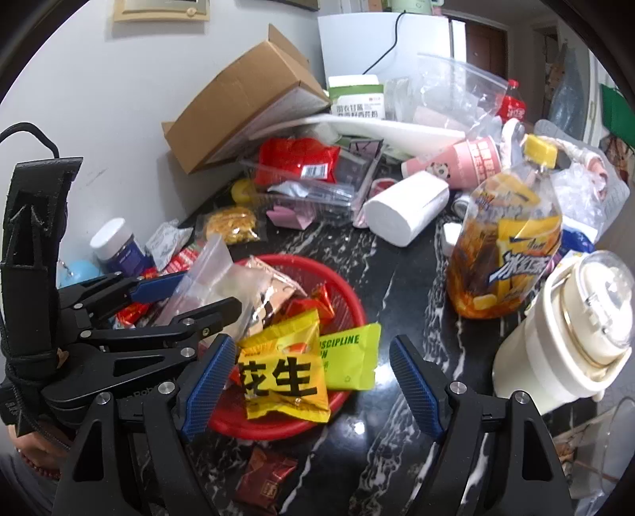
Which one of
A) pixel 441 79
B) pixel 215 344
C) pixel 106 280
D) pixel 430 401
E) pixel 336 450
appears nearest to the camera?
pixel 430 401

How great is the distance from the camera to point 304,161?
371mm

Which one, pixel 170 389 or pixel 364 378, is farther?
pixel 364 378

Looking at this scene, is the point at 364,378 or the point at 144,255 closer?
the point at 364,378

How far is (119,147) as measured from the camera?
278mm

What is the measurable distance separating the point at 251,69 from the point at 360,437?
1.420 feet

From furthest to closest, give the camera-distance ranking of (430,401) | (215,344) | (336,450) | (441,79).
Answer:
1. (441,79)
2. (336,450)
3. (215,344)
4. (430,401)

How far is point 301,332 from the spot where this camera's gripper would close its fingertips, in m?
0.039

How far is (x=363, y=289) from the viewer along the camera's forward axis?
0.283 m

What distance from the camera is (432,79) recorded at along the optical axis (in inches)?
12.32

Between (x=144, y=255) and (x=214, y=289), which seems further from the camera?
(x=144, y=255)

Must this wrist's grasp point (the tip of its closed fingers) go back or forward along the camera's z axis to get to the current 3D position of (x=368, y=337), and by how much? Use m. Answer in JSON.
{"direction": "forward", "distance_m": 0.038}

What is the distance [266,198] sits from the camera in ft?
1.221

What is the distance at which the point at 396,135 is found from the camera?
384mm

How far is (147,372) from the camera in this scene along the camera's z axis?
7.9 centimetres

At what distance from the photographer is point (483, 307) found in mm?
204

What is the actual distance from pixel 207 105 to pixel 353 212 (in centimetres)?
27.2

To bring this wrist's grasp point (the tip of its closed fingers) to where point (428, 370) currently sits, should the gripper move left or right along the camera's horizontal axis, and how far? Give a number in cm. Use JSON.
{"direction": "right", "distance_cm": 4.5}

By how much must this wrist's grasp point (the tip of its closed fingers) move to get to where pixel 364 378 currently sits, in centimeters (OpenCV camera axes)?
(3.2, 3.3, 1.6)

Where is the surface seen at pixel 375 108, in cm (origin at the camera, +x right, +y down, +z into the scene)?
(14.5, -37.7, 46.4)

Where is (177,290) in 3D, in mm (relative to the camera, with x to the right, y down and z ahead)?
(-102, 15, 166)

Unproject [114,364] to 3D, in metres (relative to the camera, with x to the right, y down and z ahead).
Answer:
(-0.087, 0.041, 0.075)

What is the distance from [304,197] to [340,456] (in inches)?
13.01

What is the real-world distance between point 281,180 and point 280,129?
0.089 metres

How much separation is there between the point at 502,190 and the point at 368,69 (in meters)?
0.779

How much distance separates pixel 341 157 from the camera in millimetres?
366

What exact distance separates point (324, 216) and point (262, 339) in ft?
0.791
